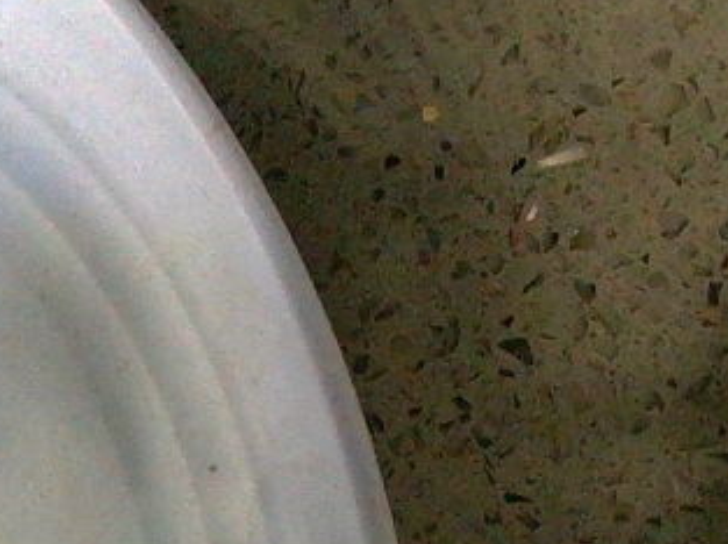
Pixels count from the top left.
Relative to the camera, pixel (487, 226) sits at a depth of 4.2 in.
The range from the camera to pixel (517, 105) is 4.2 in.
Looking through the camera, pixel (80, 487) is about 4.2 in away.
